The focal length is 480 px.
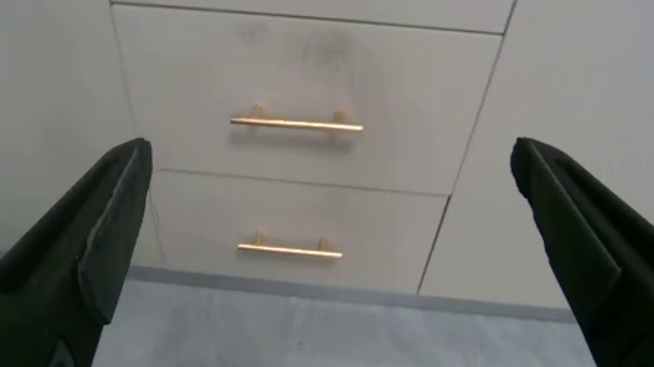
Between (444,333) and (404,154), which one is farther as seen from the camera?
(444,333)

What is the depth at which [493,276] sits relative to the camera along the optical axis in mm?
729

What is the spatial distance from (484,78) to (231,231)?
1.265ft

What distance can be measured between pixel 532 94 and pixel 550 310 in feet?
1.519

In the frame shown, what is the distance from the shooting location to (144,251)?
28.18 inches

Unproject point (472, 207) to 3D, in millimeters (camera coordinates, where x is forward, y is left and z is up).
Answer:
(634, -187, -31)

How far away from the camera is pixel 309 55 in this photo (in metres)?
0.493

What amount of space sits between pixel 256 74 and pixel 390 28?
0.147 meters

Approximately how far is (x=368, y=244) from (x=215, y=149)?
25.6 cm

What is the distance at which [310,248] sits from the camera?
695mm

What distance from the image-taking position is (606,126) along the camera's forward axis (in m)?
0.548

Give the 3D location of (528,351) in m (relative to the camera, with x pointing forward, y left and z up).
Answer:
(0.796, -0.320, -0.268)

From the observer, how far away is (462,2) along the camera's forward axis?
0.456 metres

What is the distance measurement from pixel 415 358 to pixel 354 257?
201 millimetres

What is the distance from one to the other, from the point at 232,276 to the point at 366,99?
1.407 feet

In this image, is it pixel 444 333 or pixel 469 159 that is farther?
pixel 444 333

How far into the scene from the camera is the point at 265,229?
0.670 metres

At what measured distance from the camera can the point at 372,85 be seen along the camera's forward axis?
51.6cm

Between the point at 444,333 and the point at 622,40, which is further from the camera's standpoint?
the point at 444,333

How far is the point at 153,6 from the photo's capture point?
1.516ft

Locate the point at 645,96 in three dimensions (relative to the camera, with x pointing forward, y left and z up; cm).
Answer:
(52.1, -33.7, 9.3)
